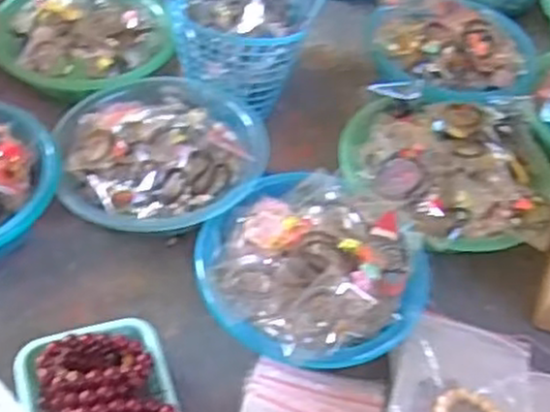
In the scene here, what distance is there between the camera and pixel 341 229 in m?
0.751

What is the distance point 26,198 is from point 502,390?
0.497m

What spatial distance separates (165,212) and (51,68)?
0.907 ft

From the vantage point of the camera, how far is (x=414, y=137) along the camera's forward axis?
0.847 meters

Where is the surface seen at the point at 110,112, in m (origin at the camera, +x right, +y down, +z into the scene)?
(-0.196, -0.111, 0.865)

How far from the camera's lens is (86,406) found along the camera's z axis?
2.041 feet

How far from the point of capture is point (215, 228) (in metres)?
0.744

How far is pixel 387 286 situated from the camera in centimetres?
71.5

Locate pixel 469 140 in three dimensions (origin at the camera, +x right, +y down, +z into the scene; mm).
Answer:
(220, -75, 848)

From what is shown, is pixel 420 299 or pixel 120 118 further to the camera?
pixel 120 118

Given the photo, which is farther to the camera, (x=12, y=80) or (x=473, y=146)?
(x=12, y=80)

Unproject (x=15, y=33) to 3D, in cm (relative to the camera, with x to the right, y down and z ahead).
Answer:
(-34.6, -22.9, 95.3)

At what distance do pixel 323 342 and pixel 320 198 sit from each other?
0.176 m

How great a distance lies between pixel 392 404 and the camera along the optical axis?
64.5 cm

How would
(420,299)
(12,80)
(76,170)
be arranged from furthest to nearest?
(12,80) > (76,170) > (420,299)

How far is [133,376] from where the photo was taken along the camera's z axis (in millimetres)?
646

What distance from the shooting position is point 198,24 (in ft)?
2.833

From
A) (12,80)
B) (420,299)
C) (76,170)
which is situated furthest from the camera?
(12,80)

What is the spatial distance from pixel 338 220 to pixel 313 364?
161 millimetres

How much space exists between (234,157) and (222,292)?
0.181m

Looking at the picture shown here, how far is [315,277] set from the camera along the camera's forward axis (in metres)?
0.706

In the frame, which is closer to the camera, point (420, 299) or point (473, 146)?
point (420, 299)

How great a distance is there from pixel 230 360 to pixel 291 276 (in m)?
0.120
